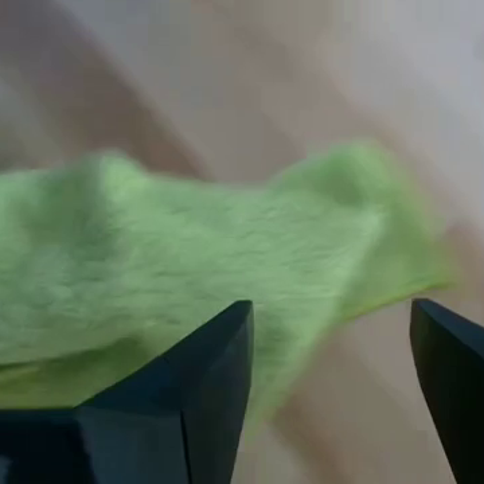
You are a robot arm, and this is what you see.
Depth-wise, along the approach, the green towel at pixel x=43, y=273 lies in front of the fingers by 5.8 centimeters.
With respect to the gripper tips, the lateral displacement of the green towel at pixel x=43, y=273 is 10.6 centimeters left.
